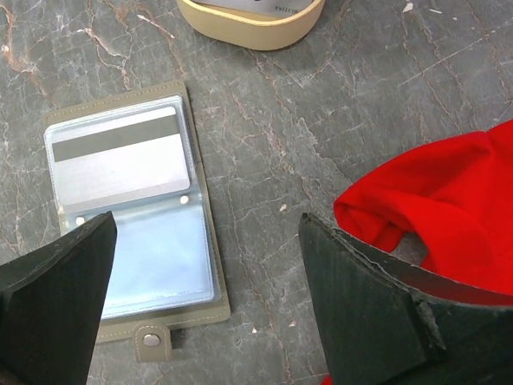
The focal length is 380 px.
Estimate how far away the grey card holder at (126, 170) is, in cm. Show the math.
Real size ≈ 17.1 cm
Opposite edges: (111, 97), (164, 359)
Size in pixels = √((164 − 111)² + (359 − 97)²) = 267 px
Distance from the camera = focal length × real size ÷ size in pixels = 380 × 17.1 ÷ 267 = 24.3 cm
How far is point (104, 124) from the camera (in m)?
0.244
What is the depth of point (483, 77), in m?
0.238
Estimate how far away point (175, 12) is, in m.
0.267
